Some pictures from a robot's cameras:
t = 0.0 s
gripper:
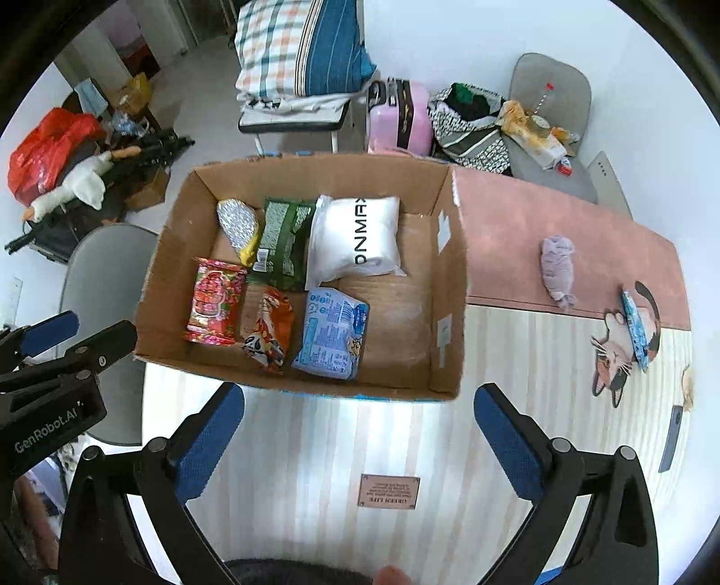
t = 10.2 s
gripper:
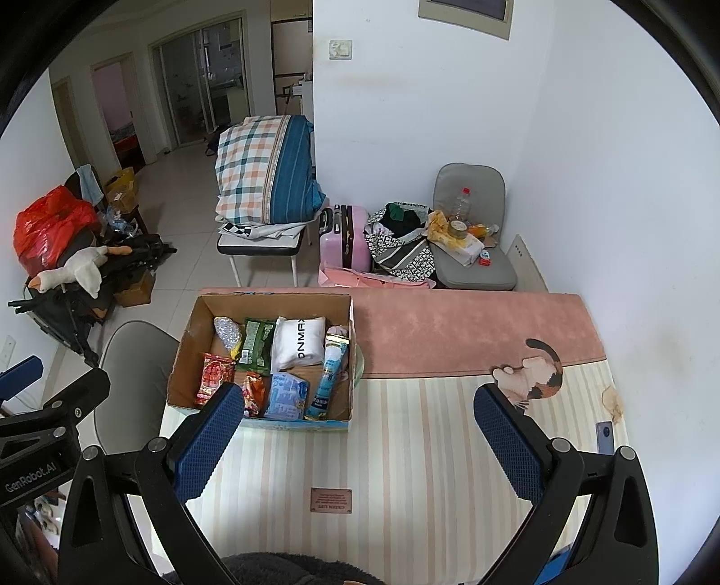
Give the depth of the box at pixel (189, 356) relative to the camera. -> 49.1 cm
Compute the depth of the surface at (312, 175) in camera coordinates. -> 123.6 cm
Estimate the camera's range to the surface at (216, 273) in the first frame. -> 31.9 cm
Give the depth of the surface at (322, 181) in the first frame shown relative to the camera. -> 32.8 cm
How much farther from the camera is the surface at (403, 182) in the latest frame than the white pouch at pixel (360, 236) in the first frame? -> 95.1 cm
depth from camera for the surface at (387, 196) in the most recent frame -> 132.7 cm
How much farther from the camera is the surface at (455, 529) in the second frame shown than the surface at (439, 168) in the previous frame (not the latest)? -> 8.6 cm
